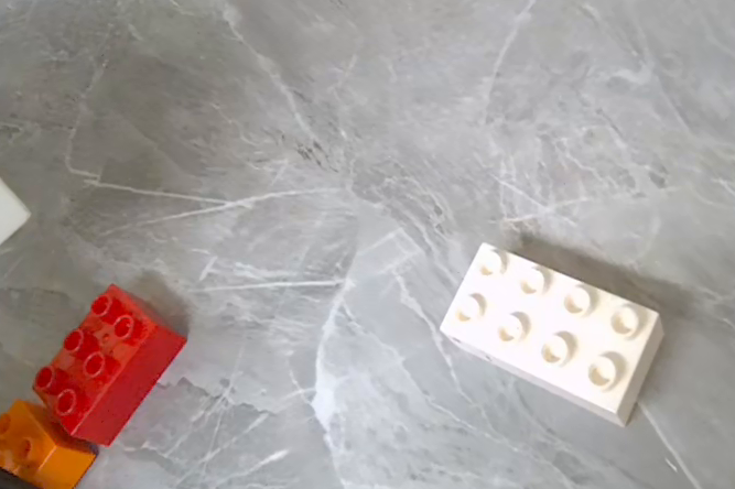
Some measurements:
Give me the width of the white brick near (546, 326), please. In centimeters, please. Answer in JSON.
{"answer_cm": 3.3}
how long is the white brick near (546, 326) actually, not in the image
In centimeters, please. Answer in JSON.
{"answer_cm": 6.5}
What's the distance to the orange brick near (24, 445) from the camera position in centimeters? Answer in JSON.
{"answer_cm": 28.1}
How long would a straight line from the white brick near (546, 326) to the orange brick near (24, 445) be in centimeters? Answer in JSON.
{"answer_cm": 20.4}
